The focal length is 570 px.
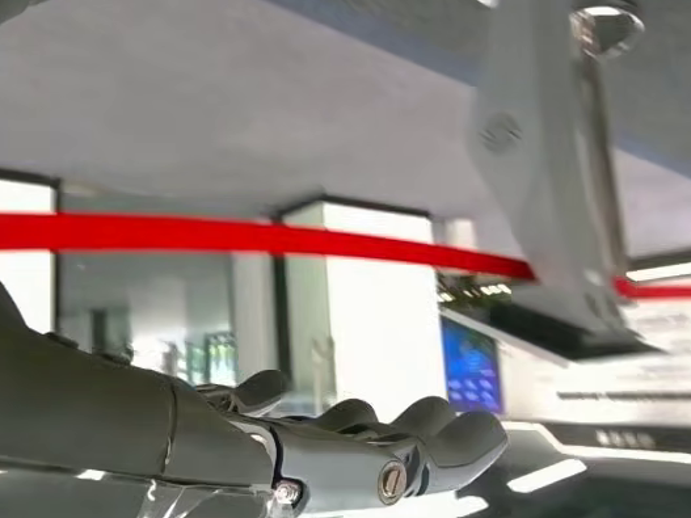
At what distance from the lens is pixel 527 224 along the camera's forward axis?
1.287m

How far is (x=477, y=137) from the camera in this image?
1.387 m

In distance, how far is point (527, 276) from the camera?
128.8 centimetres

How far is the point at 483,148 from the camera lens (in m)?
1.373

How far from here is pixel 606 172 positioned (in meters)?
1.820

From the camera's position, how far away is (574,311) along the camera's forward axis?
1.202 metres

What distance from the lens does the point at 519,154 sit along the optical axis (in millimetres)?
1306
